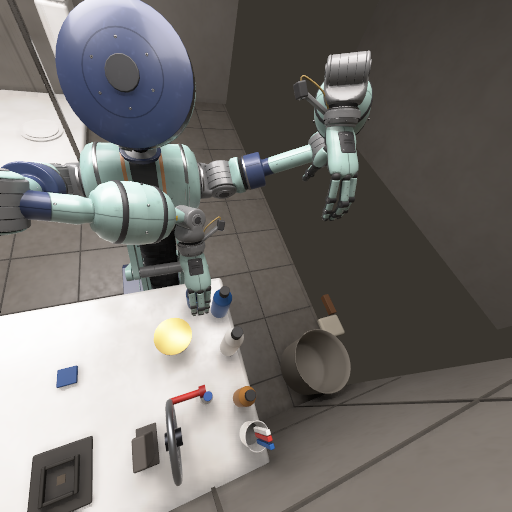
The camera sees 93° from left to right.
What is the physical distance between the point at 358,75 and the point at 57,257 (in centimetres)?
206.1

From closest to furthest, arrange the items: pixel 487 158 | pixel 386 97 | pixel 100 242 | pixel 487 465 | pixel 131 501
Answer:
pixel 487 465, pixel 131 501, pixel 100 242, pixel 487 158, pixel 386 97

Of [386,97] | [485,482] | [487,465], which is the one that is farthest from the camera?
[386,97]

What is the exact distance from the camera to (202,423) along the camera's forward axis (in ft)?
2.188

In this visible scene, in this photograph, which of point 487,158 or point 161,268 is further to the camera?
point 487,158

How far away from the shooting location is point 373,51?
3064mm

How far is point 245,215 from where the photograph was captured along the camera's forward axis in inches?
91.29

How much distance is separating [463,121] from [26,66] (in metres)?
4.174

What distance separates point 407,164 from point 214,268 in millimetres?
2621

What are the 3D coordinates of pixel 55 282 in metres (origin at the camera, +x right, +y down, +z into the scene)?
(-1.342, 0.177, 1.606)

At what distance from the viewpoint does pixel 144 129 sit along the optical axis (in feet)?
1.697

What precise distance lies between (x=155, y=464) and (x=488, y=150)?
3178 millimetres

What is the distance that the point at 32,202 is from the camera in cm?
35.5

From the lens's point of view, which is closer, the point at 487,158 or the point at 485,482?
the point at 485,482

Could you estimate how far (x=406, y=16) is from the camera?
2.641 metres

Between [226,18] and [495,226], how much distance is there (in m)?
3.414

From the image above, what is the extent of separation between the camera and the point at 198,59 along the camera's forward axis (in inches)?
110.81

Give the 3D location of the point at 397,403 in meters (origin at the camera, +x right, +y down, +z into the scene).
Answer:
(0.455, 0.474, 0.771)

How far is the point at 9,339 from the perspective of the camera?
26.27 inches

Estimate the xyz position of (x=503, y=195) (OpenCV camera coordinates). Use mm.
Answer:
(2176, -532, 2111)

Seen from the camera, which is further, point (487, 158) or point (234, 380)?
point (487, 158)

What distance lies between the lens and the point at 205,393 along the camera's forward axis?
23.42 inches

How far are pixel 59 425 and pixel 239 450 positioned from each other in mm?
461
